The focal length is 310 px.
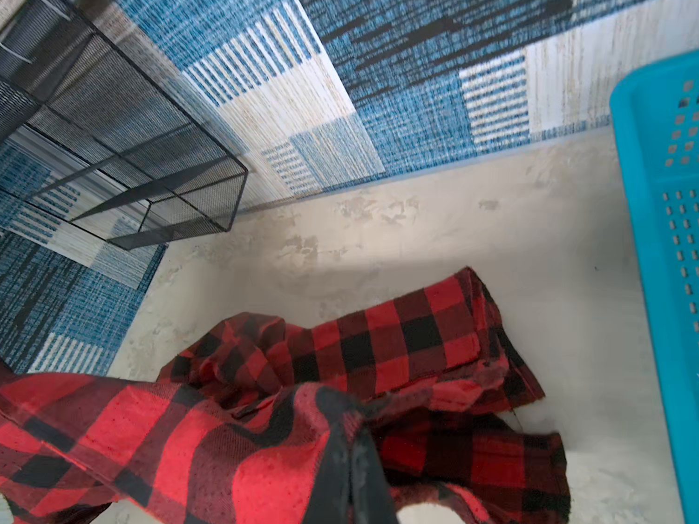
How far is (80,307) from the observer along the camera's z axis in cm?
68.5

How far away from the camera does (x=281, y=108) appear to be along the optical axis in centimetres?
47.2

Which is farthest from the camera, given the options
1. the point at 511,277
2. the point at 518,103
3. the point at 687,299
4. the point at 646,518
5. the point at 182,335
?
the point at 182,335

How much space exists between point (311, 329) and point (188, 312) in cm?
32.2

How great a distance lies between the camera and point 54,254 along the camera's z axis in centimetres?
65.4

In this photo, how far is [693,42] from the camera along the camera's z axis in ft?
1.013

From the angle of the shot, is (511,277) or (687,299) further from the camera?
(511,277)

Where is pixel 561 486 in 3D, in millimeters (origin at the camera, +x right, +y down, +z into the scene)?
(160, 159, 236)

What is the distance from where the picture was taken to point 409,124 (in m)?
0.449

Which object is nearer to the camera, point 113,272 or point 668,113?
point 668,113

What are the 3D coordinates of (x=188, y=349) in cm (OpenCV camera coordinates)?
(-26.5, 13.5, 51.5)

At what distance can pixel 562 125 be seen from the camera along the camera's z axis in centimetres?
40.3

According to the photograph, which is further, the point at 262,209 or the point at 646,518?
the point at 262,209

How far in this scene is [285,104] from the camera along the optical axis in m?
0.465

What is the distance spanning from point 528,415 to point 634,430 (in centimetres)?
7.2

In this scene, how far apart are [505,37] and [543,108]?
0.102 metres

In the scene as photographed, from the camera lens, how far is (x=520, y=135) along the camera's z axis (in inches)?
16.80

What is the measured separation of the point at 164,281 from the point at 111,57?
1.362ft

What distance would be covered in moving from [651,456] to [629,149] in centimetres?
21.4

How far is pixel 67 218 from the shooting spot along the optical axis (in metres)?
0.679

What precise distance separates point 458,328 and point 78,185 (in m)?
0.840

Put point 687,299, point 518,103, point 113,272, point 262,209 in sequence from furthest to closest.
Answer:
point 113,272, point 262,209, point 518,103, point 687,299

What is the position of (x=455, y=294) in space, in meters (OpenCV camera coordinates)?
(0.116, 0.034, 0.346)
